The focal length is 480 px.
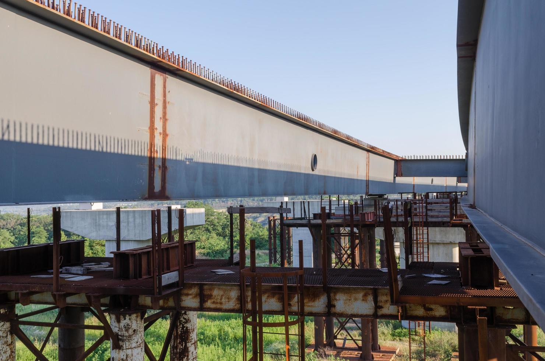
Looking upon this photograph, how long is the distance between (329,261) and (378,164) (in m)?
12.7

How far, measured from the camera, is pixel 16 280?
10461mm

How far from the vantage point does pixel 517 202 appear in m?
4.40

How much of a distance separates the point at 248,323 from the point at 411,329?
19.5 meters

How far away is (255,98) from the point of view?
12.5 meters

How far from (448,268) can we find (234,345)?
17186 millimetres

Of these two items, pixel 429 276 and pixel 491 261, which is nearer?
pixel 491 261

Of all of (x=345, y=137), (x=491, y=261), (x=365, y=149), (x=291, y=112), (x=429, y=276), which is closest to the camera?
(x=491, y=261)

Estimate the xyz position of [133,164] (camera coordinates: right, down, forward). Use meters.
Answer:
(-2.45, -0.28, 8.40)

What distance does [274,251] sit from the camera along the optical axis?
98.7 ft

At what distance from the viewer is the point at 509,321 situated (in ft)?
25.3

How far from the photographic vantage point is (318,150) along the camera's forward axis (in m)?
18.4

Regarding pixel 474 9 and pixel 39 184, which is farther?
pixel 474 9

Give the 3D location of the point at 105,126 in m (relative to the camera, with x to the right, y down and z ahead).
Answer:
(-2.78, -0.90, 7.92)

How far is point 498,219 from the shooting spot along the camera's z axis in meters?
6.56

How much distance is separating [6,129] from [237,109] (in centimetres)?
642

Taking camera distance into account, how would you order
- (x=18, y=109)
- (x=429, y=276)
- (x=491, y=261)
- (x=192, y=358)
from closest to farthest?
(x=18, y=109), (x=491, y=261), (x=429, y=276), (x=192, y=358)

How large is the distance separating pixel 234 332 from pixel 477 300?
2248cm

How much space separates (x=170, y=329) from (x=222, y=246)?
60.4 metres

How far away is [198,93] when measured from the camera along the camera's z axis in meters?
10.3

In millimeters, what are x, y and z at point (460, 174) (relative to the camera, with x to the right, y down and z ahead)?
(13114, -425, 33281)

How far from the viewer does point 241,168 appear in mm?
12109

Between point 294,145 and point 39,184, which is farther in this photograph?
point 294,145
